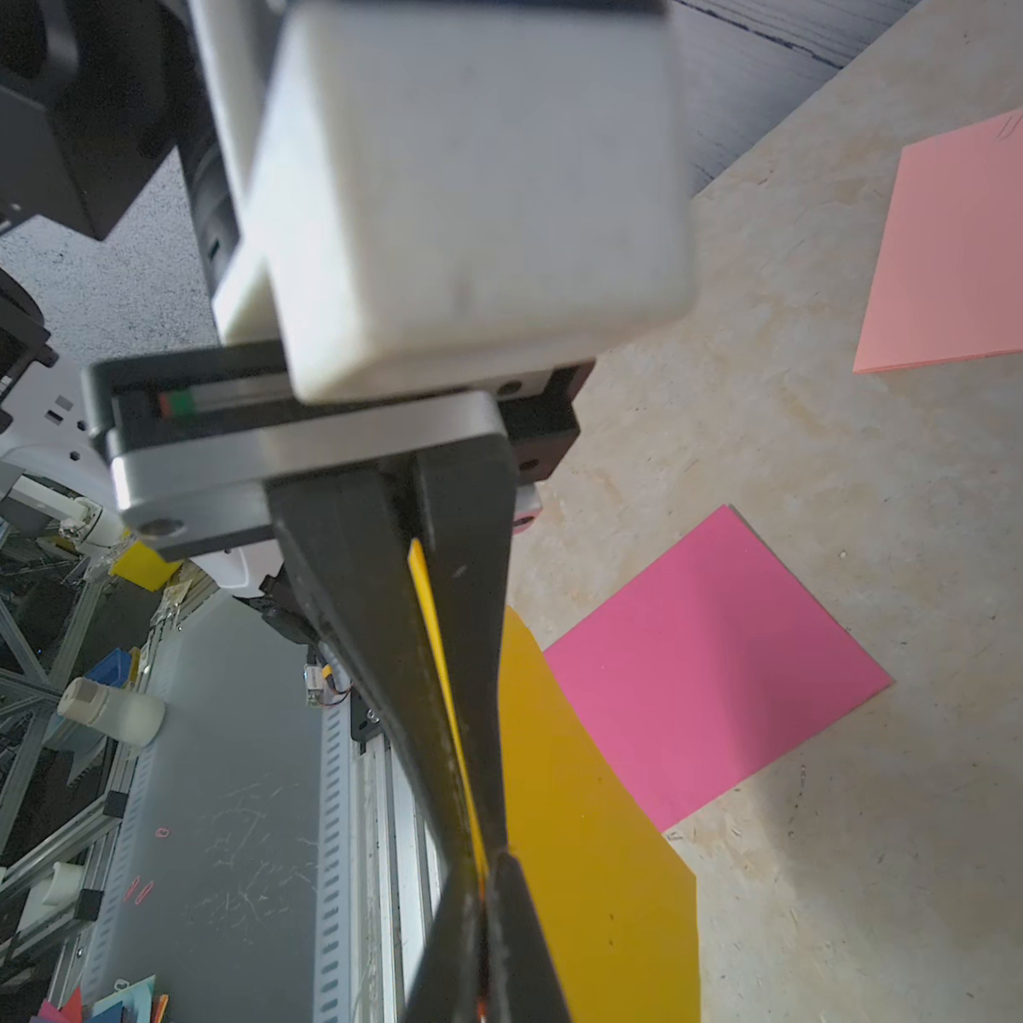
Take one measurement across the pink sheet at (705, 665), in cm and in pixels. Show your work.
Actual span ~ 13.9 cm
Edges: (636, 576), (777, 758)
Apparent span = sqrt((777 - 636)**2 + (758 - 576)**2) = 230 px
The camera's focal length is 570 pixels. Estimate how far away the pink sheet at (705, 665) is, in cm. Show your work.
Depth = focal length * actual span / apparent span = 570 * 13.9 / 230 = 34.4 cm
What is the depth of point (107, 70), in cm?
12.9
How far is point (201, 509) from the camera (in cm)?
9.9
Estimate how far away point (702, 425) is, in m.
0.439
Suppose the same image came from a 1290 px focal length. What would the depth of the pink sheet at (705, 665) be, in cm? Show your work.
Depth = focal length * actual span / apparent span = 1290 * 13.9 / 230 = 78.0 cm
